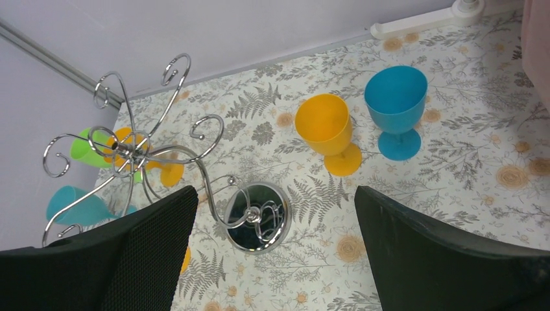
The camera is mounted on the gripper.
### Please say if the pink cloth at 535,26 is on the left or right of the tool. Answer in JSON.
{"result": "right"}

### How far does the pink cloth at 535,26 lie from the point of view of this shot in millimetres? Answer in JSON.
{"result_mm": 351}

